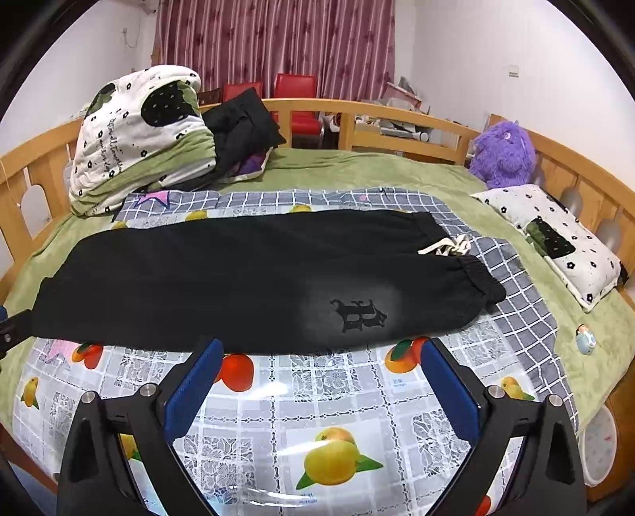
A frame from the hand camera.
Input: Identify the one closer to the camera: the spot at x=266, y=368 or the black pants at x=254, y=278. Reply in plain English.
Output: The spot at x=266, y=368, by the look of it.
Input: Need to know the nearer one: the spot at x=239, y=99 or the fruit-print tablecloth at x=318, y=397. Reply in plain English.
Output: The fruit-print tablecloth at x=318, y=397 is closer to the camera.
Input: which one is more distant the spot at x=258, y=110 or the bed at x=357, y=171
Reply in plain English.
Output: The more distant is the bed at x=357, y=171.
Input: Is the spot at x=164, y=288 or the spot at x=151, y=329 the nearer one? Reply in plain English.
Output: the spot at x=151, y=329
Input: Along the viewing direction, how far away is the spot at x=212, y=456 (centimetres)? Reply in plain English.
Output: Estimated at 17.8 cm.
